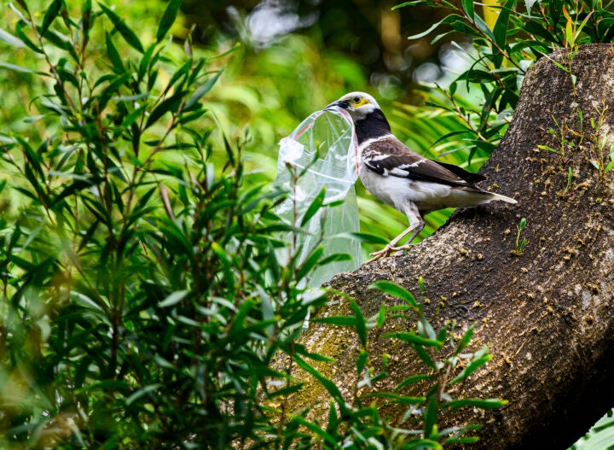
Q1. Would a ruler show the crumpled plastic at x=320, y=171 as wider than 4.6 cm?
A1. Yes.

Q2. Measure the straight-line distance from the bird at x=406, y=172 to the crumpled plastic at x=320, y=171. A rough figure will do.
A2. About 20 cm.

